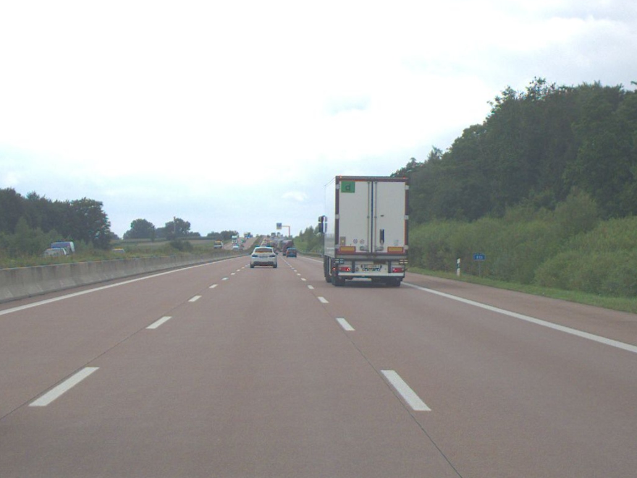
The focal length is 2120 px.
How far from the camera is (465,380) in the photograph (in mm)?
23800

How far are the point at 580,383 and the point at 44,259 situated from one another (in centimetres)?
3932

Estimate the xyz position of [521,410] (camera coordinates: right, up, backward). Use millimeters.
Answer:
(1876, -1580, -19629)

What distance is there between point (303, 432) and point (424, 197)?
5657 centimetres

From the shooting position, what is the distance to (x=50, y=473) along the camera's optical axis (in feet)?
45.9

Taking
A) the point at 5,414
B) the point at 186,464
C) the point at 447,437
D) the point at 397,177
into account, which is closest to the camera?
the point at 186,464

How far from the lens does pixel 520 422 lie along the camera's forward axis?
18458 millimetres

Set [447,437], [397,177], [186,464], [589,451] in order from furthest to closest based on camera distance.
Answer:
[397,177]
[447,437]
[589,451]
[186,464]

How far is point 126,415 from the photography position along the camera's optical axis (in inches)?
735

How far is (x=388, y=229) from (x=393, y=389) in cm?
5174

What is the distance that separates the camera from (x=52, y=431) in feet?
55.7

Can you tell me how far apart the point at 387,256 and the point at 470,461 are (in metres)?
58.8

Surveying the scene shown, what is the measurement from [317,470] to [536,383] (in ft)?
31.0

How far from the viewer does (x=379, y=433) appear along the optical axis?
17.2 metres

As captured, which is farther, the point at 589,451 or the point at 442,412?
the point at 442,412

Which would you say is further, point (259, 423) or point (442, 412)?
point (442, 412)

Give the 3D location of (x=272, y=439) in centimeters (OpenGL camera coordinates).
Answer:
(-36, -155, -1649)

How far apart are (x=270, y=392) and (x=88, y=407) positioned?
8.73 feet

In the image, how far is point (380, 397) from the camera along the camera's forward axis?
21091 millimetres

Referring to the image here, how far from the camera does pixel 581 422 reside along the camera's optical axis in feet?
60.6

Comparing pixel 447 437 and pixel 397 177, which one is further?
pixel 397 177

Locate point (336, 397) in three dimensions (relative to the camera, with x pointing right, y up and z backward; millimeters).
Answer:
(179, -1562, -20995)

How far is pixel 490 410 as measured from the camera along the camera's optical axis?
1965 centimetres
